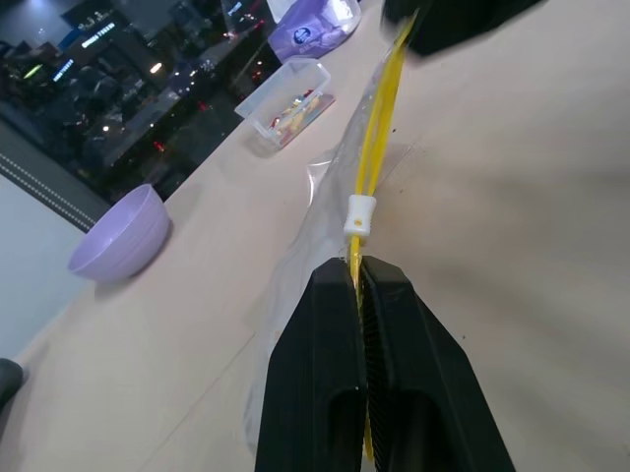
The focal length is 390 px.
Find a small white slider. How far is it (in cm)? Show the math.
Position in the image: (361, 206)
Edge pixels: (356, 234), (363, 195)
Size in pixels = √((363 − 356)² + (234 − 195)²) = 40 px
Actual size ≈ 1.0 cm
Depth = focal length × actual size / size in pixels = 390 × 1.0 / 40 = 9.8 cm
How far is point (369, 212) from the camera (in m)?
0.097
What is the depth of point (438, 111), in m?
0.294
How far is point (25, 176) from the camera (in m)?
0.735
